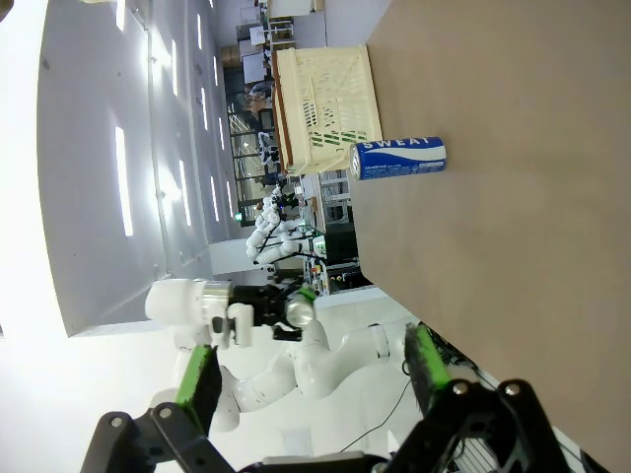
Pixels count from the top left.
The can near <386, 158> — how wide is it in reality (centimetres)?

Around 4.8 centimetres across.

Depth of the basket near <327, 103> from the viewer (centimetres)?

Around 69.2 centimetres.

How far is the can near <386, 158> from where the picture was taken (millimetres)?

Approximately 457 millimetres.

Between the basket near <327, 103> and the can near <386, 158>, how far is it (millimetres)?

approx 301 millimetres

